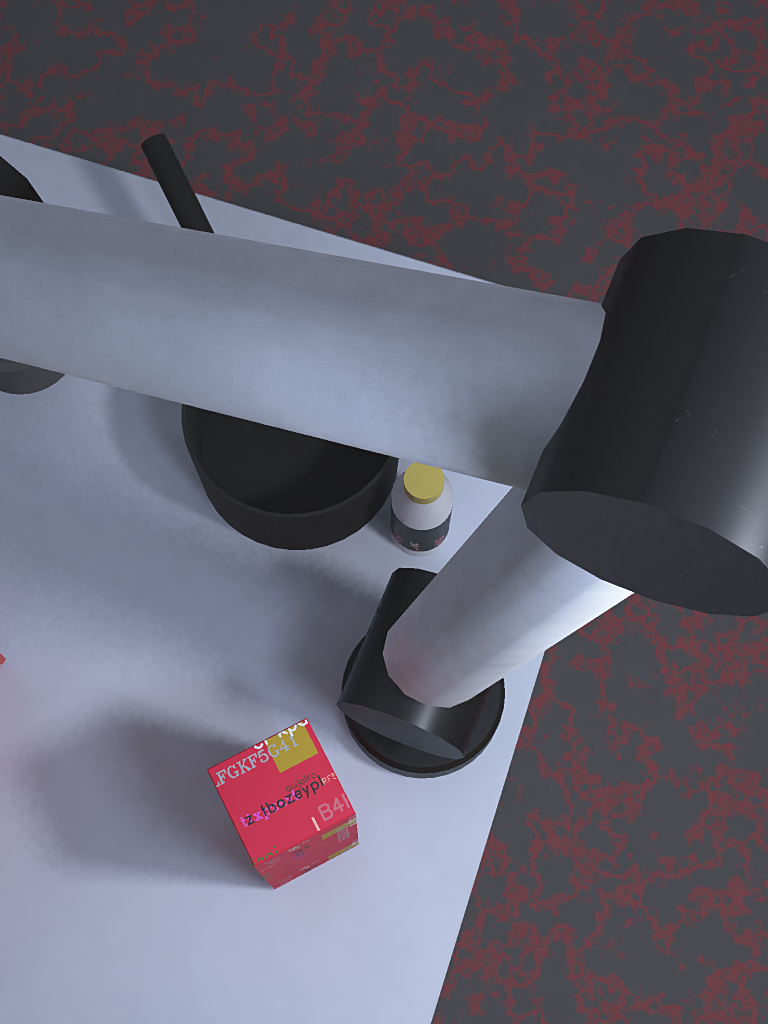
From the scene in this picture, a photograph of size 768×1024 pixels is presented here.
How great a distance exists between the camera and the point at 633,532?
51.6 cm

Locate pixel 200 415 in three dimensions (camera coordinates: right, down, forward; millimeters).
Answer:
(-148, -78, 1236)

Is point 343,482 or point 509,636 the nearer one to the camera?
point 509,636

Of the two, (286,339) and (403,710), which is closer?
(286,339)

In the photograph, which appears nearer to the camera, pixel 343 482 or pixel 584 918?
pixel 343 482

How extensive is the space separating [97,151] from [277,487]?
109.5 centimetres

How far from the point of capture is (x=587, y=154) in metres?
2.179

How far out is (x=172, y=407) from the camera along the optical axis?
127.6cm

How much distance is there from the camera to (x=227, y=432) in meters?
1.265

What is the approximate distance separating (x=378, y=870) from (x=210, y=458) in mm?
357

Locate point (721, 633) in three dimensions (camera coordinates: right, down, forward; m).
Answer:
(0.432, 0.156, 1.968)

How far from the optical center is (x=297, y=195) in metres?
2.157

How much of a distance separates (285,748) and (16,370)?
1.414 feet

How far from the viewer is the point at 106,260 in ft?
2.100

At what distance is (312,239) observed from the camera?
1.323 m

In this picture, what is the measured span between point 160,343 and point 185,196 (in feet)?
2.013

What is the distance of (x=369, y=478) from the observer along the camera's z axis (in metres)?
1.253

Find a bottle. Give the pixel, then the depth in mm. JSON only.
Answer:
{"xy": [421, 510], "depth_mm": 1143}
